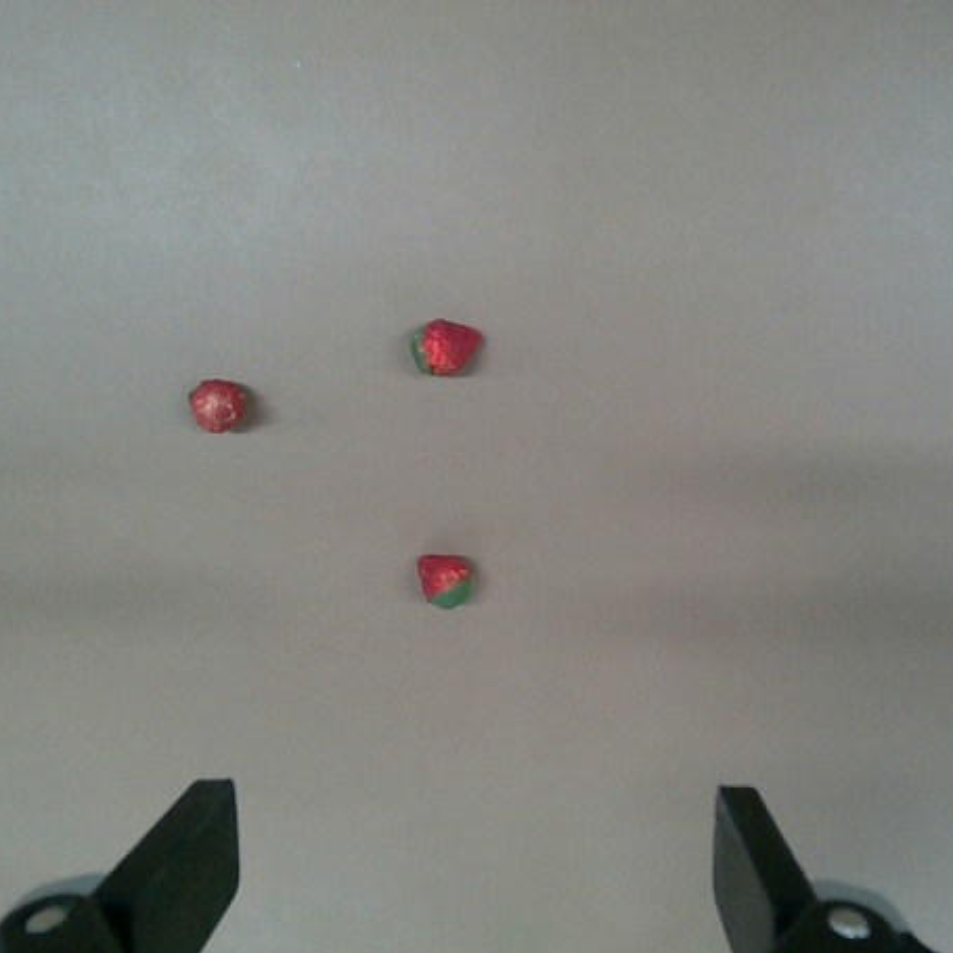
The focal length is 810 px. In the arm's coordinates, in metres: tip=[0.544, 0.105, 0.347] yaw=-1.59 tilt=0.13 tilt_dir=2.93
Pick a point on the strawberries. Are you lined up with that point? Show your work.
Strawberries: pixel (220, 405)
Going straight down, the gripper lands at: (527, 465)
Offset right in the image ≈ -0.180 m
Offset up in the image ≈ 0.043 m
Image right, in the arm's axes = (cos(yaw), sin(yaw)) = (cos(-1.59), sin(-1.59)) = (-0.019, -1.000)
Image up, in the arm's axes = (-sin(yaw), cos(yaw)) = (1.000, -0.019)
Move = offset right × image right + offset up × image up = -0.180 × (-0.019, -1.000) + 0.043 × (1.000, -0.019) = (0.046, 0.179) m
Target = tip + move = (0.544, 0.105) + (0.046, 0.179) = (0.590, 0.284) m
Length of the move = √(0.046² + 0.179²) = 0.185 m
Lined up (within 0.02 m)? 0.185 ≥ 0.02, so no
